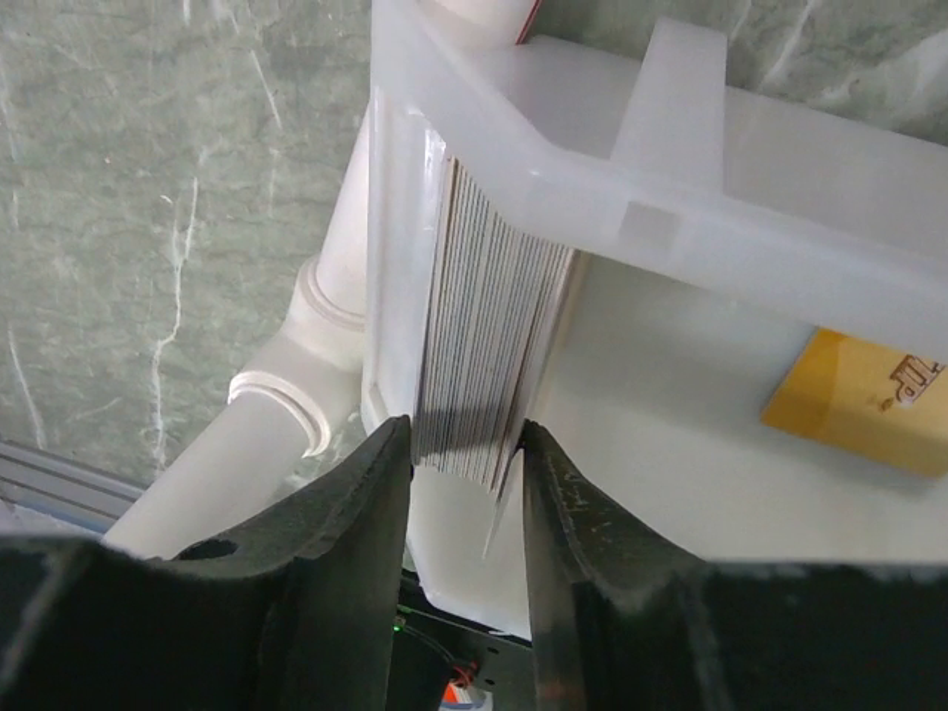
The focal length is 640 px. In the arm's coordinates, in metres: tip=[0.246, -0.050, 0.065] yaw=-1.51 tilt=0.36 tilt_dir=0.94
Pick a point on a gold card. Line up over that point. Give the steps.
Gold card: at (874, 400)
Going straight down, the gripper lands at: (469, 434)
Gap right in the image ≈ 0.097 m
Gap up in the image ≈ -0.006 m (measured in the arm's xy plane; from this camera angle, the point appears above the landing spot)
Image right, in the arm's axes = (cos(yaw), sin(yaw)) = (cos(-1.51), sin(-1.51)) = (0.061, -0.998)
Image up, in the arm's axes = (-sin(yaw), cos(yaw)) = (0.998, 0.061)
Move = gap right × image right + gap up × image up = 0.097 × (0.061, -0.998) + (-0.006) × (0.998, 0.061) = (0.000, -0.097) m
Target = tip + move = (0.246, -0.050) + (0.000, -0.097) = (0.246, -0.147) m
Length of the move = √(0.000² + (-0.097)²) = 0.097 m
Lined up before the move (within 0.02 m)? 0.097 ≥ 0.02, so no
